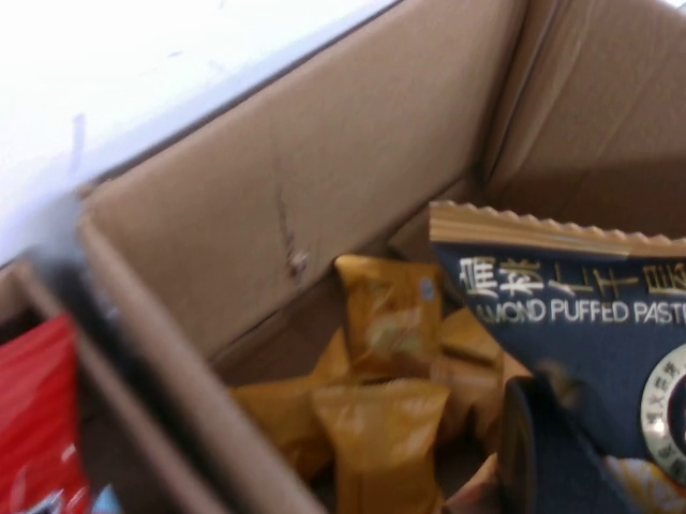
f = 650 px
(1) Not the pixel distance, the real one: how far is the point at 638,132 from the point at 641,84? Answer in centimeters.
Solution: 2.8 cm
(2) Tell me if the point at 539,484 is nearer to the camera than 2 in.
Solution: No
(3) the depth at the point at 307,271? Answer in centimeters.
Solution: 35.6 cm
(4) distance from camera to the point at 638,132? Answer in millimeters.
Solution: 326 mm
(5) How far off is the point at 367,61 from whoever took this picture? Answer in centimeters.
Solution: 26.7 cm
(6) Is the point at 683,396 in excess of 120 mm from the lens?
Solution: No
